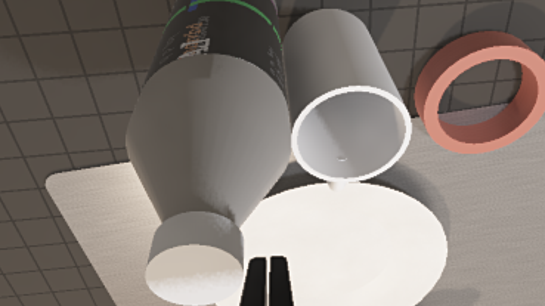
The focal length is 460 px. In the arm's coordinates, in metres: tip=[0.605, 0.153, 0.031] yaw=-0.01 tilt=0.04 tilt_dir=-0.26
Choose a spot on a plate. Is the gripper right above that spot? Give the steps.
Plate: pixel (346, 255)
Spot straight below the gripper: (265, 168)
Offset right in the picture ~ 0.063 m
Offset up in the picture ~ -0.262 m
Picture right, in the arm's axes = (cos(yaw), sin(yaw)) = (cos(-0.01), sin(-0.01)) = (1.000, -0.010)
Picture up, in the arm's axes = (-sin(yaw), cos(yaw)) = (0.010, 1.000)
Move = offset right * picture right + offset up * picture up = 0.063 * (1.000, -0.010) + (-0.262) * (0.010, 1.000) = (0.060, -0.263) m
Target = tip + move = (0.605, 0.153) + (0.060, -0.263) = (0.665, -0.110) m
Length of the move = sqrt(0.060**2 + (-0.263)**2) = 0.270 m
Lined up (within 0.02 m)? 0.270 >= 0.02, so no
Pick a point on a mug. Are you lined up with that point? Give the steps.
Mug: pixel (347, 120)
Spot straight below the gripper: (265, 168)
Offset right in the picture ~ 0.054 m
Offset up in the picture ~ -0.067 m (measured parallel to the ground, though from here the point appears above the landing spot)
Picture right, in the arm's axes = (cos(yaw), sin(yaw)) = (cos(-0.01), sin(-0.01)) = (1.000, -0.010)
Picture up, in the arm's axes = (-sin(yaw), cos(yaw)) = (0.010, 1.000)
Move = offset right * picture right + offset up * picture up = 0.054 * (1.000, -0.010) + (-0.067) * (0.010, 1.000) = (0.053, -0.068) m
Target = tip + move = (0.605, 0.153) + (0.053, -0.068) = (0.658, 0.085) m
Length of the move = sqrt(0.053**2 + (-0.068)**2) = 0.086 m
Lined up (within 0.02 m)? 0.086 >= 0.02, so no
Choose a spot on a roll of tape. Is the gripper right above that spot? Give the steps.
Roll of tape: pixel (504, 120)
Spot straight below the gripper: (265, 168)
Offset right in the picture ~ 0.188 m
Offset up in the picture ~ -0.106 m (measured parallel to the ground, though from here the point appears above the landing spot)
Picture right, in the arm's axes = (cos(yaw), sin(yaw)) = (cos(-0.01), sin(-0.01)) = (1.000, -0.010)
Picture up, in the arm's axes = (-sin(yaw), cos(yaw)) = (0.010, 1.000)
Move = offset right * picture right + offset up * picture up = 0.188 * (1.000, -0.010) + (-0.106) * (0.010, 1.000) = (0.187, -0.108) m
Target = tip + move = (0.605, 0.153) + (0.187, -0.108) = (0.792, 0.045) m
Length of the move = sqrt(0.187**2 + (-0.108)**2) = 0.216 m
Lined up (within 0.02 m)? 0.216 >= 0.02, so no
